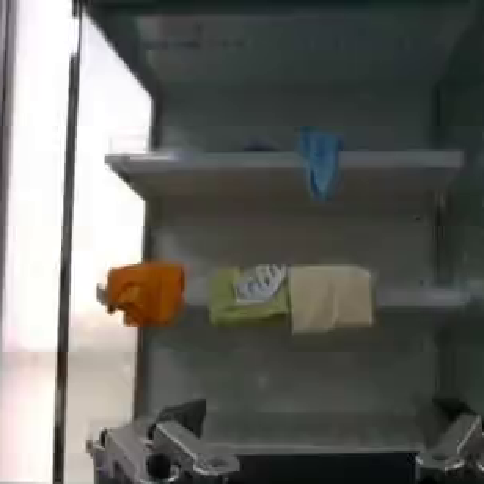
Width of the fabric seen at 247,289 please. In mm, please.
126 millimeters.
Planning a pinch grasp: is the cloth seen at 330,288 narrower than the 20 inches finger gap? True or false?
True.
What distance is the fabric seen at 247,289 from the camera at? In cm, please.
122.6 centimeters.
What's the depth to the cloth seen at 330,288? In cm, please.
121.6 centimeters.
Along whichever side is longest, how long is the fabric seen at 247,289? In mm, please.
178 millimeters.
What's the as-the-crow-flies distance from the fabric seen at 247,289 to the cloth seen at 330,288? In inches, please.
7.7 inches.
